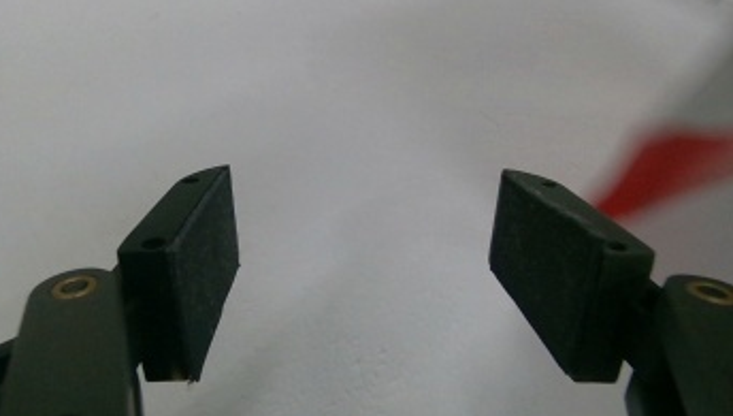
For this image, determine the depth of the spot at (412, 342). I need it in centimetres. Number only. 14.7
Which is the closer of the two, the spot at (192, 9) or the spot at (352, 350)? spot at (352, 350)
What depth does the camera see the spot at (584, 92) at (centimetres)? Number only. 24.4
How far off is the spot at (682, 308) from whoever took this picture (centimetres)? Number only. 7.0
